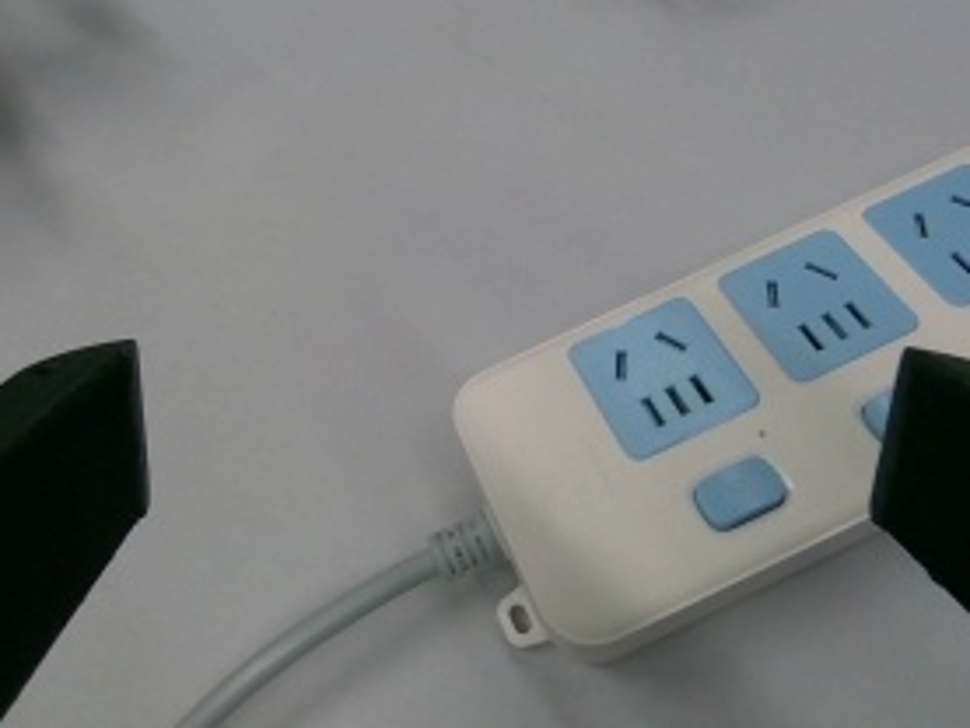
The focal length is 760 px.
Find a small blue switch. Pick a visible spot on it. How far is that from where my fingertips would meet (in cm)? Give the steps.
Where the fingertips would meet: at (489, 352), depth ≈ 11.2 cm
Small blue switch: at (744, 495), depth ≈ 16.4 cm
Forward = object depth − fingertip depth = 16.4 − 11.2 = 5.2 cm
Right of the fingertips ≈ 5.9 cm
Down from the fingertips ≈ 3.4 cm
Total distance = √(forward² + right² + down²) = √(5.2² + 5.9² + 3.4²) = 8.6 cm
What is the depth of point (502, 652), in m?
0.185
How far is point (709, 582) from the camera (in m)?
0.158
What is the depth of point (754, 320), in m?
0.185
